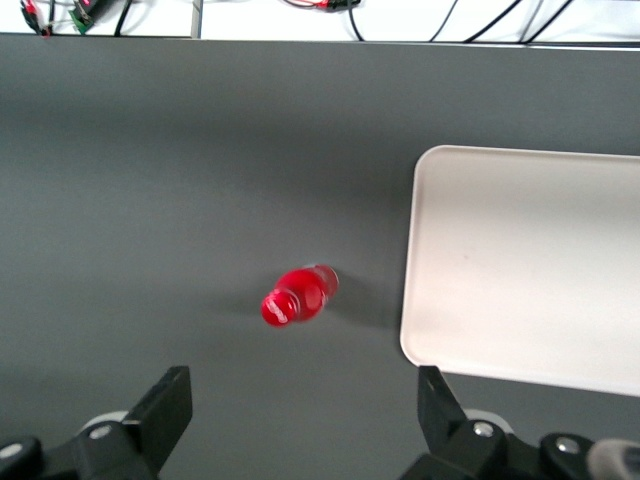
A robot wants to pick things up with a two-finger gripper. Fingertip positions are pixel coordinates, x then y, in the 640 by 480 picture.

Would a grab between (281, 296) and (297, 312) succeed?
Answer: No

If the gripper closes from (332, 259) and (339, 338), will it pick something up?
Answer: No

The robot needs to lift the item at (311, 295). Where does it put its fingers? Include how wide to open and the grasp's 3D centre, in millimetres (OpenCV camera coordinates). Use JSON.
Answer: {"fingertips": [[266, 263], [317, 342]], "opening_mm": 81, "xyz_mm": [-28, 54, 334]}

